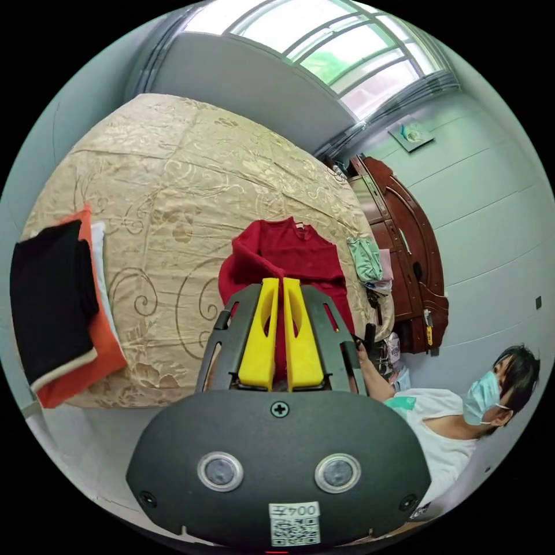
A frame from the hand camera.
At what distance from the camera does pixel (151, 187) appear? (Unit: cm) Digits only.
36
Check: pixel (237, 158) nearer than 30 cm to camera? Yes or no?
no
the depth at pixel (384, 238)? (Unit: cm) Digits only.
134
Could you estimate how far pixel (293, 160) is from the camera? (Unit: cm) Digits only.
102
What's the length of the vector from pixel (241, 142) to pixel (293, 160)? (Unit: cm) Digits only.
46
